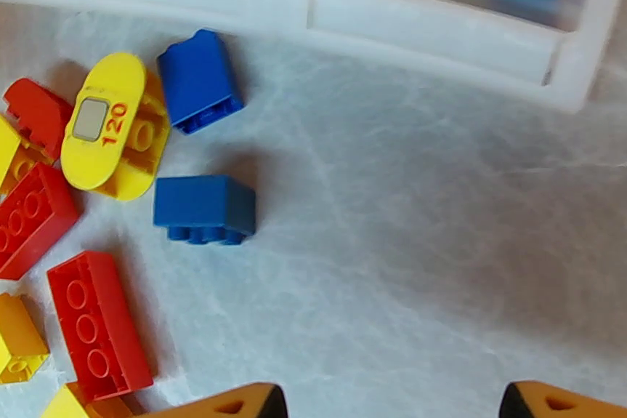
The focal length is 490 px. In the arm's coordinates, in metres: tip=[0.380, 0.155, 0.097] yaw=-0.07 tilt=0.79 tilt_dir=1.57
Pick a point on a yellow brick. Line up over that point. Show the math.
Yellow brick: pixel (9, 347)
Going straight down, the gripper lands at: (403, 349)
Offset right in the image ≈ -0.188 m
Offset up in the image ≈ -0.021 m
Image right, in the arm's axes = (cos(yaw), sin(yaw)) = (cos(-0.07), sin(-0.07)) = (0.998, -0.070)
Image up, in the arm's axes = (-sin(yaw), cos(yaw)) = (0.070, 0.998)
Move = offset right × image right + offset up × image up = -0.188 × (0.998, -0.070) + (-0.021) × (0.070, 0.998) = (-0.189, -0.008) m
New position = tip + move = (0.380, 0.155) + (-0.189, -0.008) = (0.191, 0.147) m
Distance to move = √((-0.189)² + (-0.008)²) = 0.189 m
Lined up before moving (within 0.02 m)? 0.189 ≥ 0.02, so no
